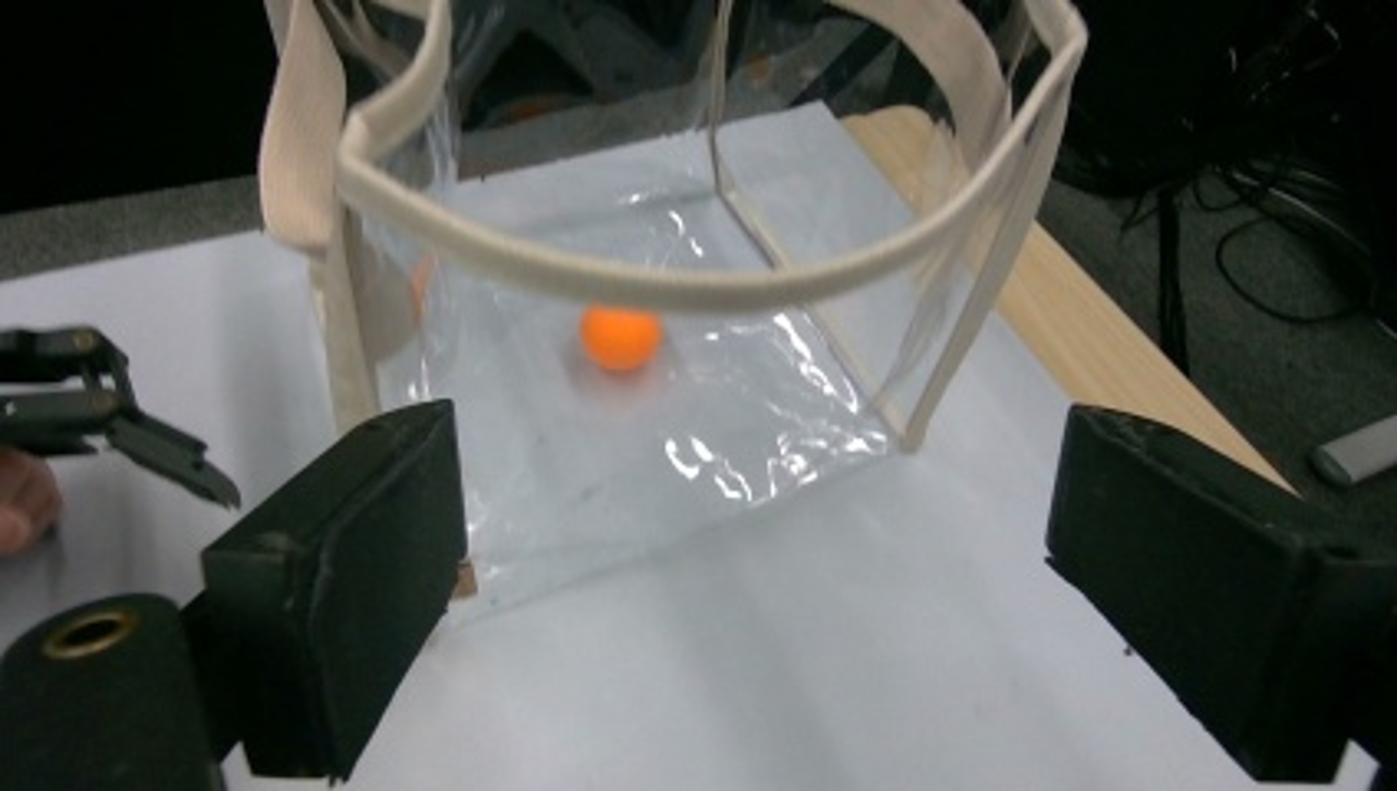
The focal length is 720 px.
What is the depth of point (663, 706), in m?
0.29
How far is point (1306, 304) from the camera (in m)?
1.35
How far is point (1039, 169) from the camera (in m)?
0.22
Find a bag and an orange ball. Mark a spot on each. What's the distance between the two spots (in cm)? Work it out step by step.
Bag: pixel (690, 192), depth ≈ 45.0 cm
Orange ball: pixel (624, 334), depth ≈ 36.7 cm
Gap in the image plane ≈ 10.1 cm
Depth gap = 45.0 - 36.7 = 8.3 cm
Distance = √(gap in the image plane² + depth gap²) = √(10.1² + 8.3²) = 13.1 cm
